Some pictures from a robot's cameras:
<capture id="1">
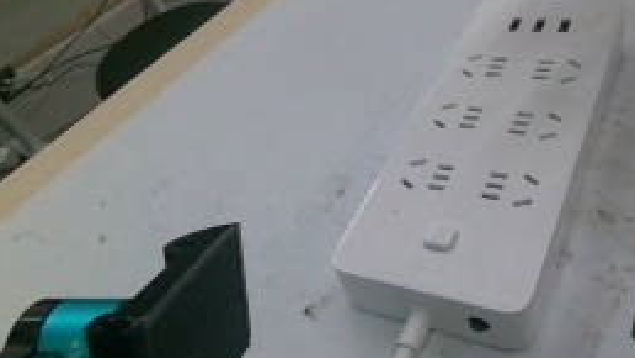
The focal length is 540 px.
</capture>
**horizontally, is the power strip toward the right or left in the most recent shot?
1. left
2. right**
2.

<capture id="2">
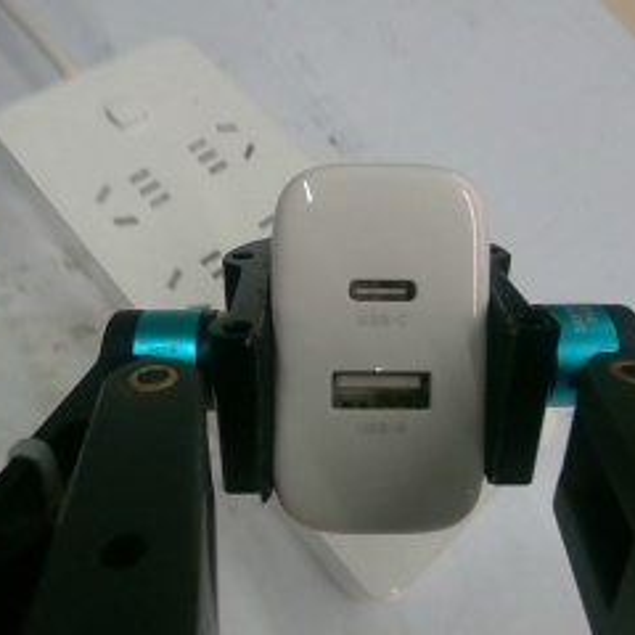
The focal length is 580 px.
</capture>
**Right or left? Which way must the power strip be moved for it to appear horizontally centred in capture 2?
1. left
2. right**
2.

